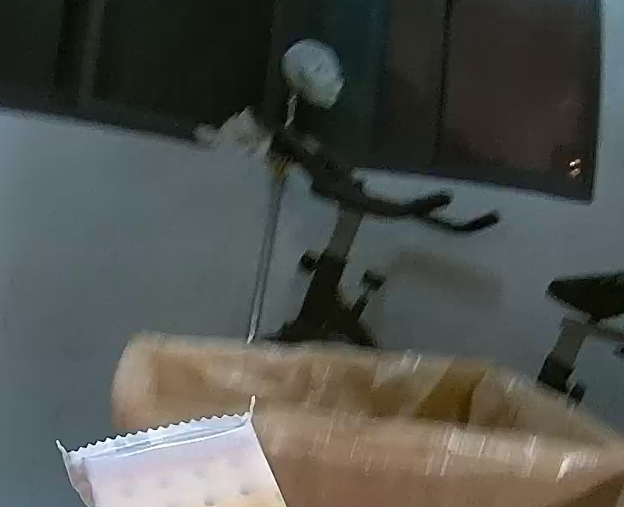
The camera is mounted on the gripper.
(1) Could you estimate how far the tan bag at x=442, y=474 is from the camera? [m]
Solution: roughly 0.30 m
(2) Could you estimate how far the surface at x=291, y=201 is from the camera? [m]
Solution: roughly 1.91 m
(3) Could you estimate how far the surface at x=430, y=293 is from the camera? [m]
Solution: roughly 1.64 m
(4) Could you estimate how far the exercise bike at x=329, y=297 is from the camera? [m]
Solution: roughly 1.49 m
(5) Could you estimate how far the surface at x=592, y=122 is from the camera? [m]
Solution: roughly 1.46 m
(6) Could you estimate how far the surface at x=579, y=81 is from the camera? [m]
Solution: roughly 1.54 m
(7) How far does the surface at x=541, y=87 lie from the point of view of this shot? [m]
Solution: roughly 1.61 m
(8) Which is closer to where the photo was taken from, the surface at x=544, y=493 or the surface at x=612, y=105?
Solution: the surface at x=544, y=493
